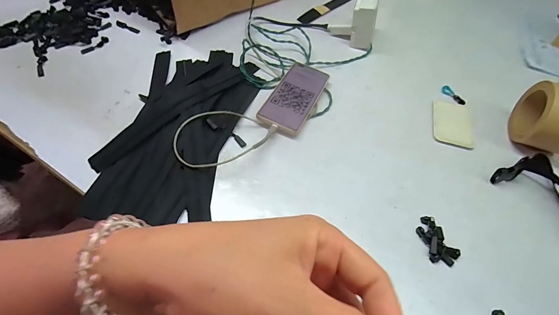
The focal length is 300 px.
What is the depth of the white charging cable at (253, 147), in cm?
47.3
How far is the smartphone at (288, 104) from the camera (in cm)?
54.5
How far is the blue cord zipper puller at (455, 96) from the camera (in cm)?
58.7
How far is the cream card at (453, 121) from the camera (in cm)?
54.7
